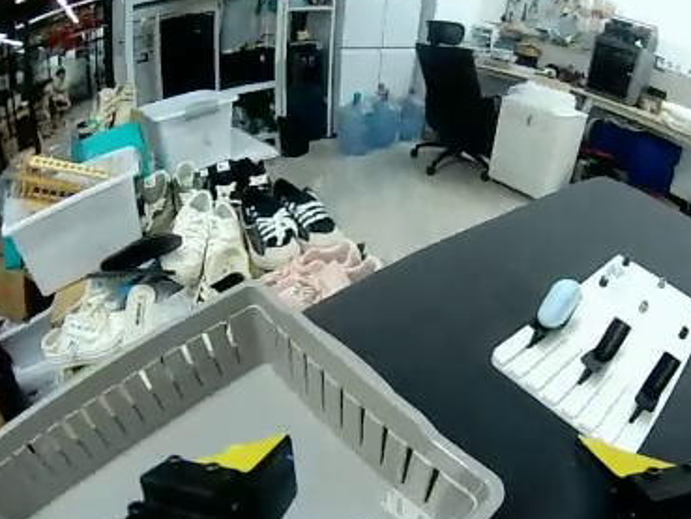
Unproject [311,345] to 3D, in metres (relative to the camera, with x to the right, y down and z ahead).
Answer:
(-0.024, 0.058, 0.265)

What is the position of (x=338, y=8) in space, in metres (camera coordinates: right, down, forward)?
(-0.182, -2.068, 2.812)

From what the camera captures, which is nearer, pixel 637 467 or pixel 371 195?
pixel 637 467

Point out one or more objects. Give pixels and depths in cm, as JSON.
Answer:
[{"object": "case", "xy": [557, 304], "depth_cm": 31.1}]

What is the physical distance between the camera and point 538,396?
0.947 ft

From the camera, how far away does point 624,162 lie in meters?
2.299

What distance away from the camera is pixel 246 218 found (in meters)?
0.963

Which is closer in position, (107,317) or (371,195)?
(107,317)

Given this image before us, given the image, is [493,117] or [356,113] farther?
[356,113]

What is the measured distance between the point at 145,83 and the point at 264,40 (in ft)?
3.575

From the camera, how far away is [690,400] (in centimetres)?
25.8

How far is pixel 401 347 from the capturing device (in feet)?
1.172

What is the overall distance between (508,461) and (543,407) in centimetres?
6.5

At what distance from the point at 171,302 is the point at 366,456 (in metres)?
0.600

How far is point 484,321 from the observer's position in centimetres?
37.7

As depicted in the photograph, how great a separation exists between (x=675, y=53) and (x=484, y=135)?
173.0cm

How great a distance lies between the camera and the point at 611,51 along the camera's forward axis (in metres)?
2.026

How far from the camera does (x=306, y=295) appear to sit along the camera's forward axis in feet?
2.232
